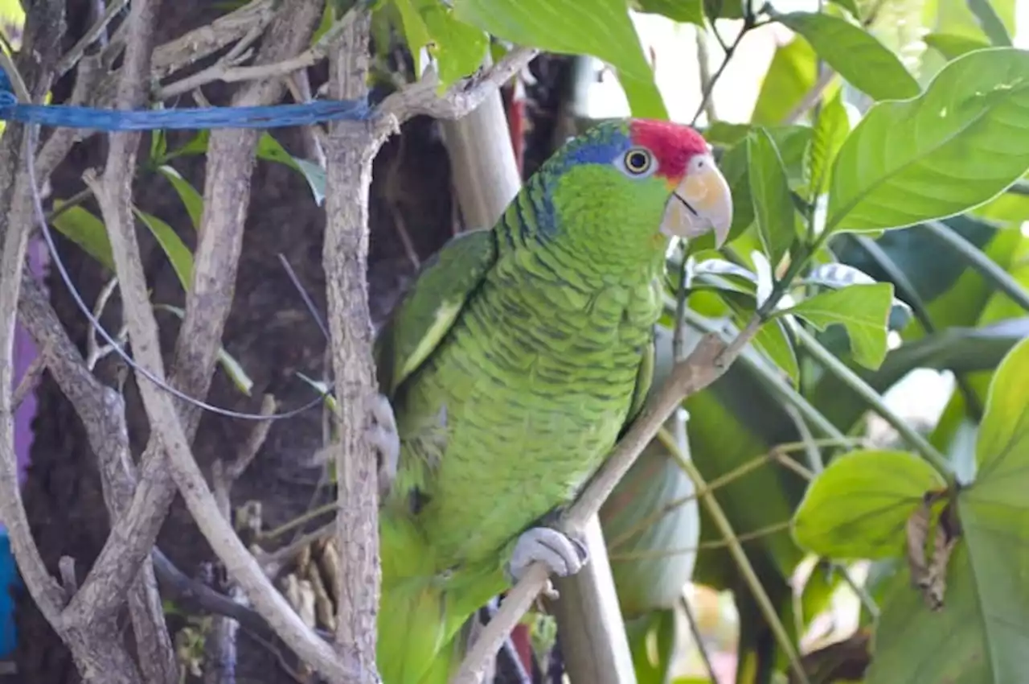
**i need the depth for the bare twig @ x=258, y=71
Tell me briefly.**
Along the camera's viewing axis, the bare twig @ x=258, y=71 is 52.5cm out.

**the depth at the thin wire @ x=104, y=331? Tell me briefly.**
The range from the camera to the thin wire @ x=104, y=331 is 50.9cm.

